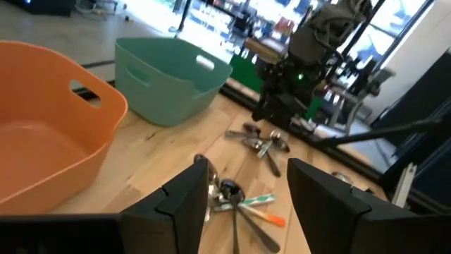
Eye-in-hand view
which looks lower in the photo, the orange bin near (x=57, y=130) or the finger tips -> The finger tips
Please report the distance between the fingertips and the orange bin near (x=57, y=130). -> 352mm
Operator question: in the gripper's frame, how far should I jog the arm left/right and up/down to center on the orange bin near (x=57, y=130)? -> 267mm to the left and 62mm down
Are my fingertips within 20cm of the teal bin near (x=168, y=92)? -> Nope
